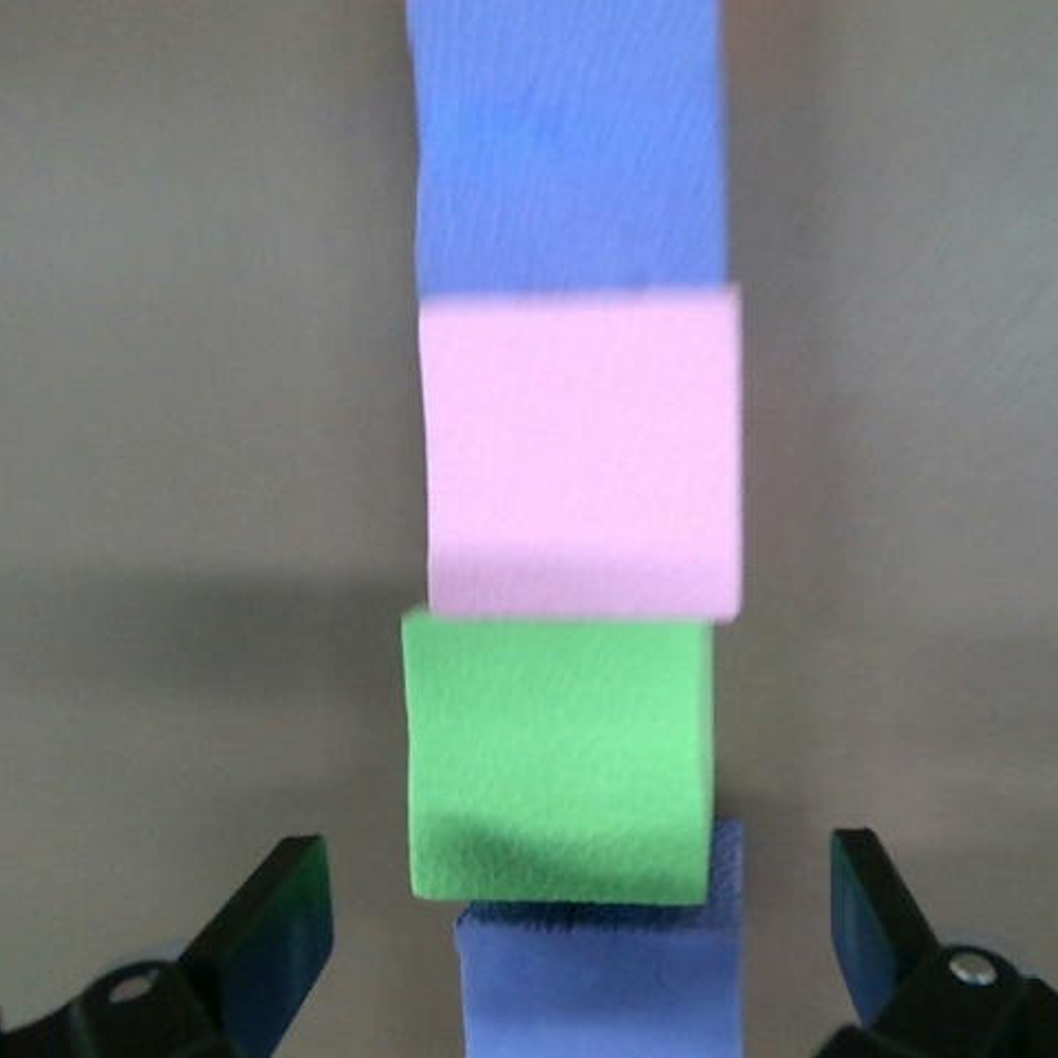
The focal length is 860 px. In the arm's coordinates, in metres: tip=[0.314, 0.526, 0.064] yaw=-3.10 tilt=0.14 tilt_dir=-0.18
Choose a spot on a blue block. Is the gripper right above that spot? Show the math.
Blue block: at (596, 979)
Going straight down, the gripper lands at: (590, 828)
Gap right in the picture: about 0.000 m
Gap up in the picture: about -0.034 m
Picture right, in the arm's axes = (cos(yaw), sin(yaw)) = (cos(-3.10), sin(-3.10)) = (-0.999, -0.042)
Picture up, in the arm's axes = (-sin(yaw), cos(yaw)) = (0.042, -0.999)
Move = gap right * picture right + gap up * picture up = 0.000 * (-0.999, -0.042) + (-0.034) * (0.042, -0.999) = (-0.001, 0.034) m
Target = tip + move = (0.314, 0.526) + (-0.001, 0.034) = (0.313, 0.560) m
Distance to move = sqrt((-0.001)^2 + 0.034^2) = 0.034 m
Lined up (within 0.02 m)? 0.034 >= 0.02, so no
